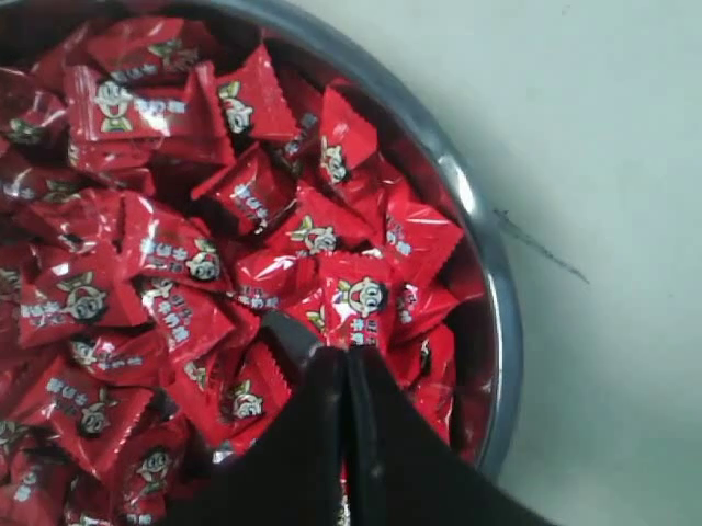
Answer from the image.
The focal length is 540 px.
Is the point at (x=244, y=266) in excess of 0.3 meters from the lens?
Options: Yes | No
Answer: No
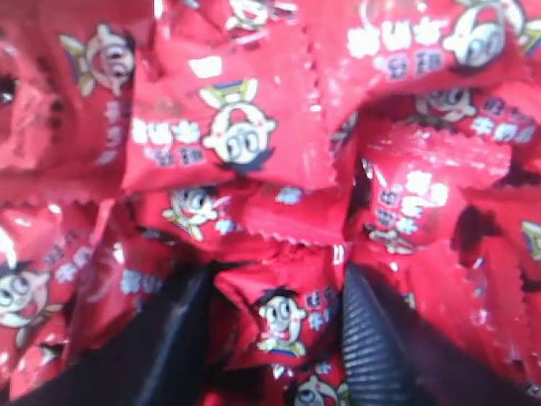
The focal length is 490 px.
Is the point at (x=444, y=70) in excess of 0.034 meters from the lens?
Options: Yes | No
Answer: Yes
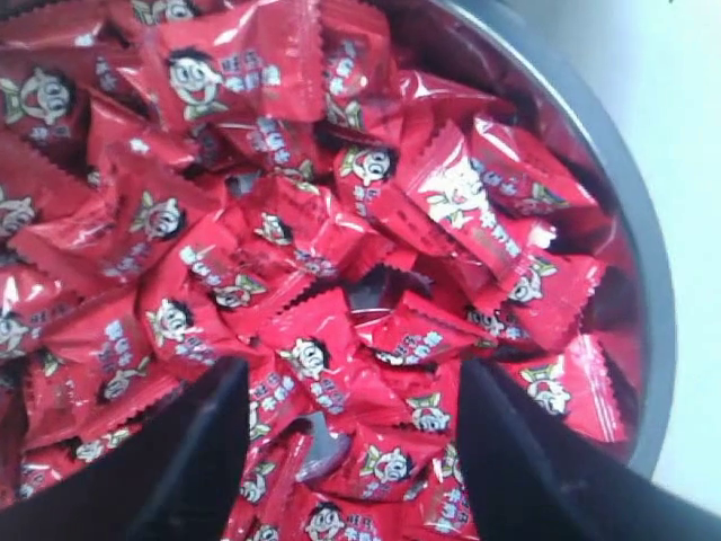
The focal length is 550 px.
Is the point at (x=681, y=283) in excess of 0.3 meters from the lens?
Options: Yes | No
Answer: No
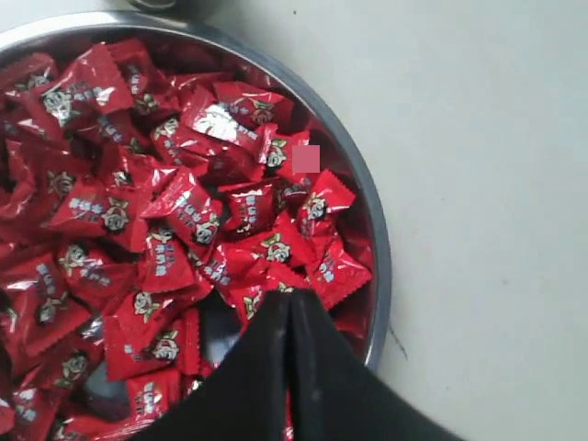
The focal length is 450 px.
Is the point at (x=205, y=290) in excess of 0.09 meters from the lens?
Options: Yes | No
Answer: Yes
